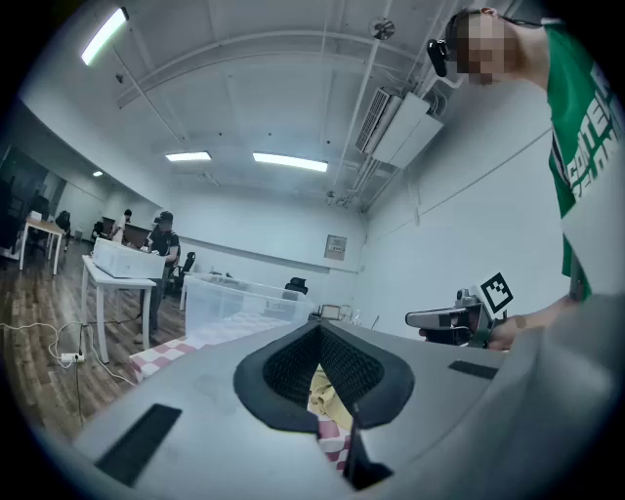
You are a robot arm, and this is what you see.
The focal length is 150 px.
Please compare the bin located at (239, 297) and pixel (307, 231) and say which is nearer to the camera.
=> bin located at (239, 297)
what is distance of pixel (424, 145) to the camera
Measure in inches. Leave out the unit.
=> 51.9
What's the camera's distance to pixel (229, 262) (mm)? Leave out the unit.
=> 3267
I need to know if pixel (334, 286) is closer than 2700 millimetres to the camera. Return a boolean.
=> False
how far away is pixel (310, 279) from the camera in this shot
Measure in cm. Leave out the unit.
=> 334.8
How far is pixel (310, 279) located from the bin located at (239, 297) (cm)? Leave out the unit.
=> 281.5
